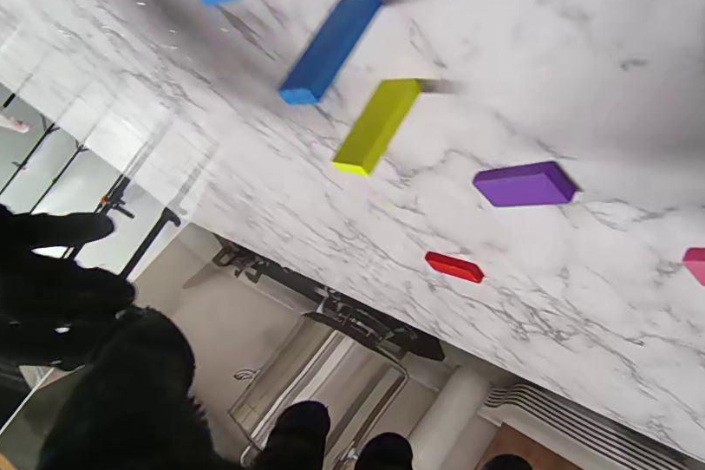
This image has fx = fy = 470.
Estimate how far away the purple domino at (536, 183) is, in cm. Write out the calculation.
True size ≈ 4.3 cm
Edge pixels: (476, 186), (572, 182)
Size in the image = √((572 − 476)² + (186 − 182)²) = 96 px
Depth = focal length × true size / size in the image = 470 × 4.3 / 96 = 21.1 cm
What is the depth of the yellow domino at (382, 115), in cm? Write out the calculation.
True size ≈ 4.6 cm
Edge pixels: (349, 172), (405, 79)
Size in the image = √((405 − 349)² + (172 − 79)²) = 109 px
Depth = focal length × true size / size in the image = 470 × 4.6 / 109 = 19.8 cm
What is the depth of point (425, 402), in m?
0.703
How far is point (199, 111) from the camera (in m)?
0.371
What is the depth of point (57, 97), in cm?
64.7
